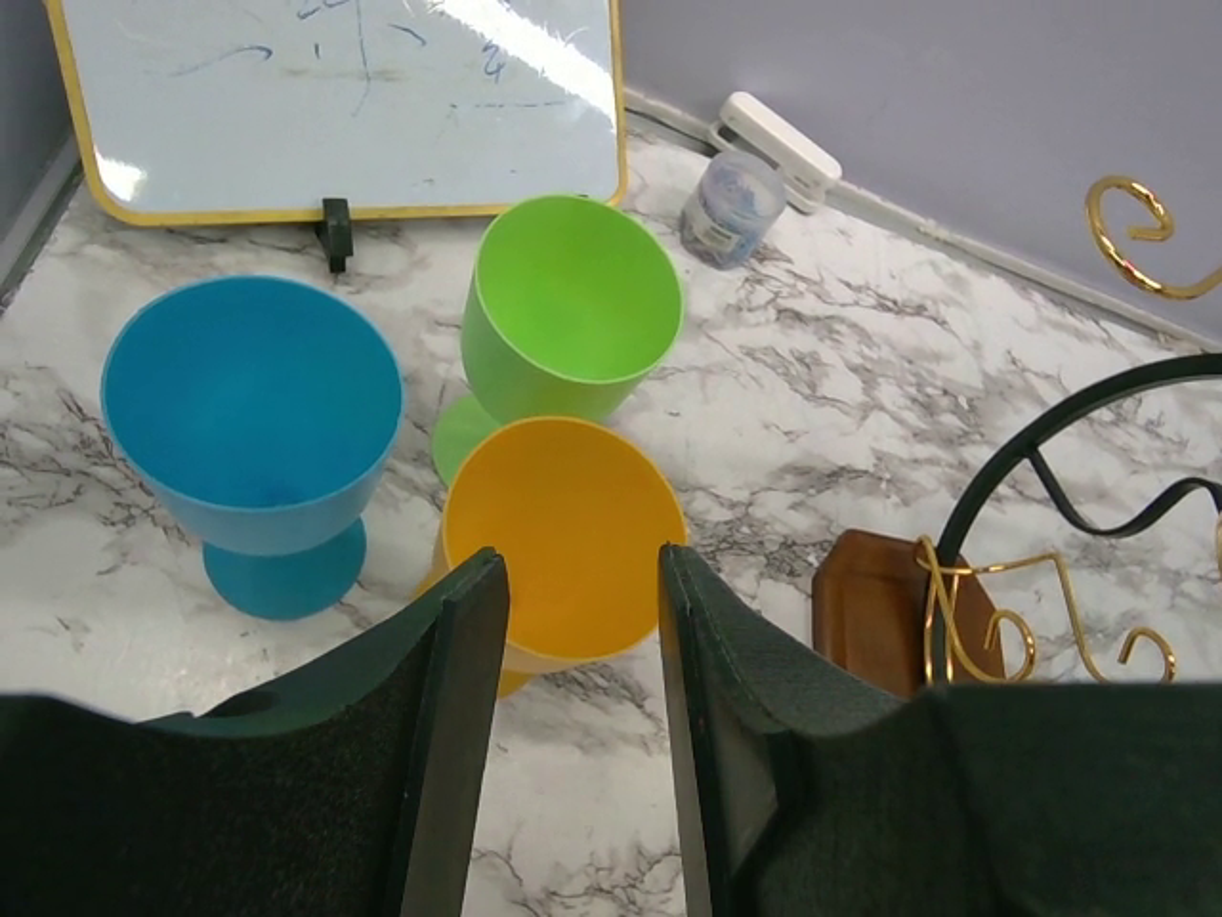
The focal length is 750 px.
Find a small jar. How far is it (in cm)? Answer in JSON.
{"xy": [736, 201], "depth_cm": 49.4}
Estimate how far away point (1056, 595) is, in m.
0.531
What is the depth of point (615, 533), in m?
0.285
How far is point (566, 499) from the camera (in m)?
0.284
